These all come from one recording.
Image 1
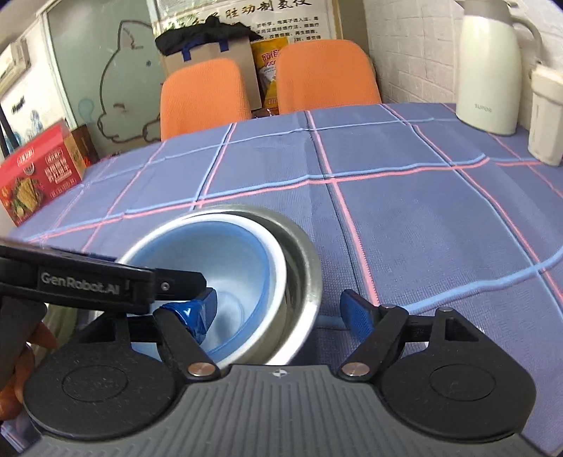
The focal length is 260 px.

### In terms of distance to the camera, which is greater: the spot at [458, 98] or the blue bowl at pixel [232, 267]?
The spot at [458, 98].

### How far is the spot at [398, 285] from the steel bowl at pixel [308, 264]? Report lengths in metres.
0.080 metres.

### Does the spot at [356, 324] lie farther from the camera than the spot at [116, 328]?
Yes.

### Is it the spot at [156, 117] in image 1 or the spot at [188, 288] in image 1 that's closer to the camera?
The spot at [188, 288] in image 1.

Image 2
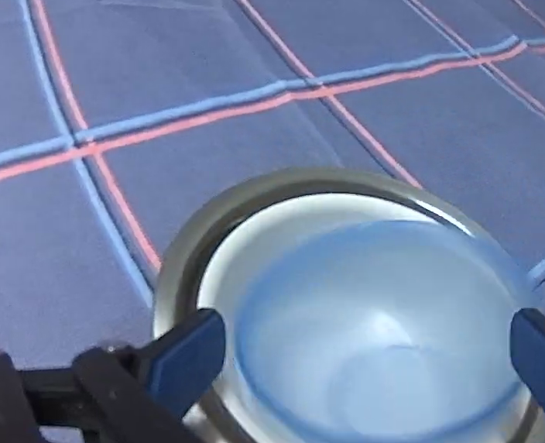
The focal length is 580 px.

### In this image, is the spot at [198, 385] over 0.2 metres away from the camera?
No.

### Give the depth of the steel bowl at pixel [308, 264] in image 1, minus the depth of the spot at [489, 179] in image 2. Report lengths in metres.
-0.202 metres.

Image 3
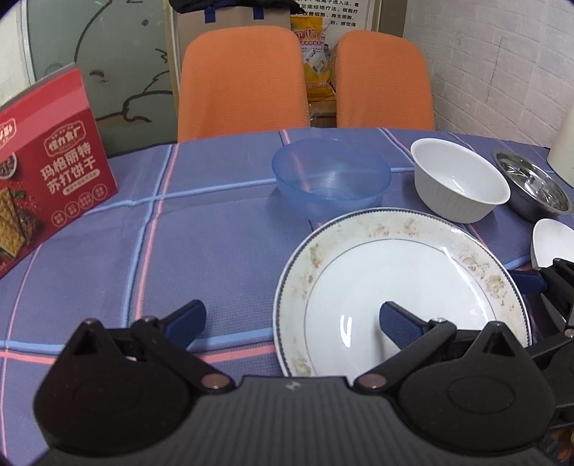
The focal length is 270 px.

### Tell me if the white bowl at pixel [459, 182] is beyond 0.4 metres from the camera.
No.

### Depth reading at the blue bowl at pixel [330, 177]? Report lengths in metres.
0.271 metres.

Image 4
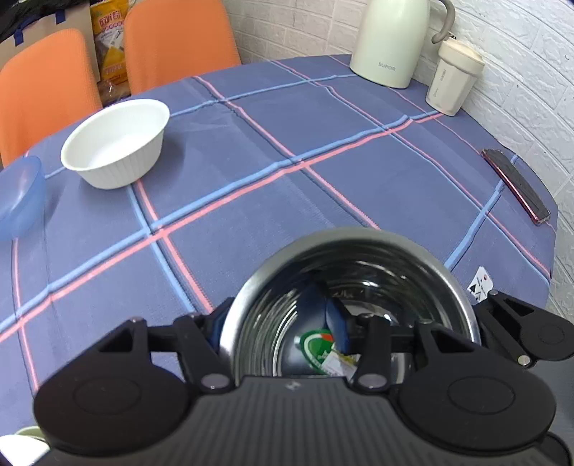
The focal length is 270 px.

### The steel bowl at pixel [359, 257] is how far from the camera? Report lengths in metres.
0.147 metres.

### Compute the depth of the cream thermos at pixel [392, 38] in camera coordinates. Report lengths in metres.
0.357 metres.

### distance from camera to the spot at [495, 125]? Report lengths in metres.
0.395 metres.

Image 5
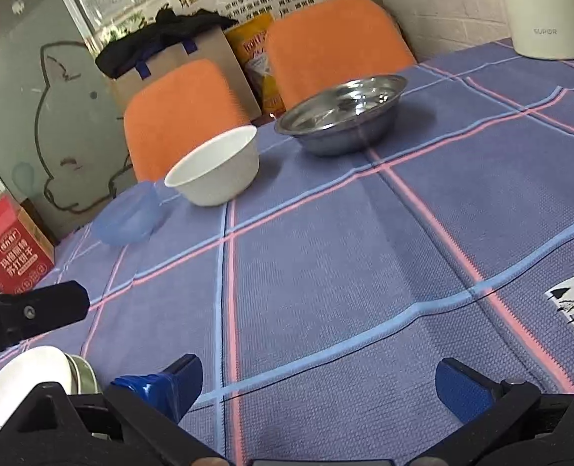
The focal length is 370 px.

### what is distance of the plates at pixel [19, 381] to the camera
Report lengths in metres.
0.249 metres.

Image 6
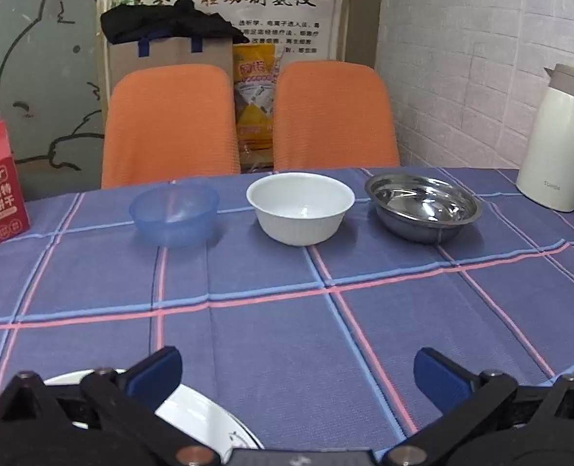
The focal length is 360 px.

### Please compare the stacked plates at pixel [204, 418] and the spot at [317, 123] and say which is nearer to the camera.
The stacked plates at pixel [204, 418].

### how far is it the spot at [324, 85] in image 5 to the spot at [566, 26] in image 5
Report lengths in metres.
0.665 metres.

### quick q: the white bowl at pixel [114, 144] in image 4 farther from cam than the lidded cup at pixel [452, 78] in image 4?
No.

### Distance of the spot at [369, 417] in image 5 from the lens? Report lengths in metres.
0.145 metres.

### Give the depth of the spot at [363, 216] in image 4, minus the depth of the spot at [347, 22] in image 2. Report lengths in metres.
-0.183 metres.

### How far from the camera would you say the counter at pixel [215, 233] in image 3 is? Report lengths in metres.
0.215 metres.

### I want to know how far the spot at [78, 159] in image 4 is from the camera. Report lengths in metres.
0.186 metres.

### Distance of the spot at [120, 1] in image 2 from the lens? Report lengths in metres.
0.368 metres.

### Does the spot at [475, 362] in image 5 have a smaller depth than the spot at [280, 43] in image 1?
Yes.

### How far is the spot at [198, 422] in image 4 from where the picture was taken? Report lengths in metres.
0.044 metres.

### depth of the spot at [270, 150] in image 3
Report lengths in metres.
0.312 metres.

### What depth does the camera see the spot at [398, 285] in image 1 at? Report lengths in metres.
0.162 metres.

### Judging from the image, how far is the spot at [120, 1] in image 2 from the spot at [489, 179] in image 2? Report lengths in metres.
0.271 metres.

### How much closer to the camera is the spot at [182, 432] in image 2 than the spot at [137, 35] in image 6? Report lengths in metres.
0.899 metres.

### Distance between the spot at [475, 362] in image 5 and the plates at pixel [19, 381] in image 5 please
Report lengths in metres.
0.349 metres.

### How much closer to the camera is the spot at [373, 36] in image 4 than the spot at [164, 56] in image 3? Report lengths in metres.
0.522 metres.

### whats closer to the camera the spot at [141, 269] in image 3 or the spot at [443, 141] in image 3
The spot at [141, 269] in image 3.

